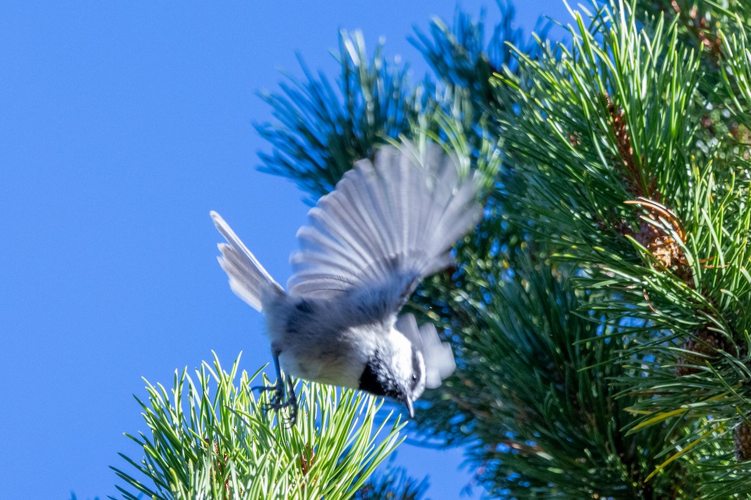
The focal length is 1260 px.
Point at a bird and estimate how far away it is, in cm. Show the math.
Pixel: (363, 275)
Endpoints: (280, 409), (442, 147)
Size in the image = sqrt((442 - 280)**2 + (409 - 147)**2) = 308 px
Physical size ~ 9.2 cm
Distance from the camera = focal length * physical size / size in the image = 1260 * 9.2 / 308 = 37.6 cm
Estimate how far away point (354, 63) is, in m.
0.426
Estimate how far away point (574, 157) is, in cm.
29.6
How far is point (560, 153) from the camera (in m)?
0.299
